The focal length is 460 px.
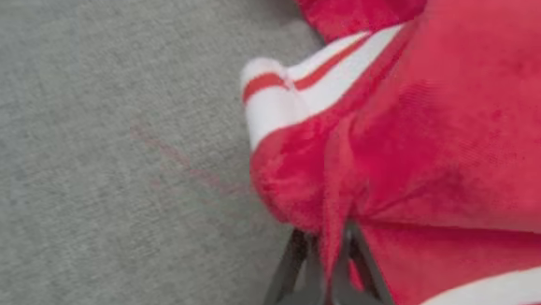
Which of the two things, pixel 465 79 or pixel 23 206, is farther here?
pixel 23 206

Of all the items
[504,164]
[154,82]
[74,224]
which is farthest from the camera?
[154,82]

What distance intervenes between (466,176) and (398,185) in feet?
0.055

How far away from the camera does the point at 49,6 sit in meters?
0.179

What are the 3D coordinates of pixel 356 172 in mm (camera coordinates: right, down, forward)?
(22, 5, 113)

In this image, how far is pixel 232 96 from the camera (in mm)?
168

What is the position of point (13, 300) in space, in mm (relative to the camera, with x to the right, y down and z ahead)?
(-67, 39, 127)

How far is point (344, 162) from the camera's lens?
111 millimetres

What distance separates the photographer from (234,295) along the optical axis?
0.134m

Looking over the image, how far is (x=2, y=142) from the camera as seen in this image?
0.149 m

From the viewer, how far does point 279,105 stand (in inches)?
4.84

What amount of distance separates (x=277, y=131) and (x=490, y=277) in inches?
2.66

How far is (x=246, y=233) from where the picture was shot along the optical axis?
0.144m

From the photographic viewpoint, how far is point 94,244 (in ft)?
0.448

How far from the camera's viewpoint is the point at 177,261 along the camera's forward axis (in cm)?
13.7

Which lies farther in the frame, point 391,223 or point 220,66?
point 220,66

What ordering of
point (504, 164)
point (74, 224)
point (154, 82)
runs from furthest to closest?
1. point (154, 82)
2. point (74, 224)
3. point (504, 164)

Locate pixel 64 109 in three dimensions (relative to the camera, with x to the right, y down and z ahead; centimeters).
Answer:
(-6.4, -1.3, 15.7)

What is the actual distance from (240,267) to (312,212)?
43mm

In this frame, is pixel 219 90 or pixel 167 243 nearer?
pixel 167 243

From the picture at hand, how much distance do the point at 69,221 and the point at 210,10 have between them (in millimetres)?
95

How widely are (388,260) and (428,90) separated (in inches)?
1.77

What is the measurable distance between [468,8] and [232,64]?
86mm
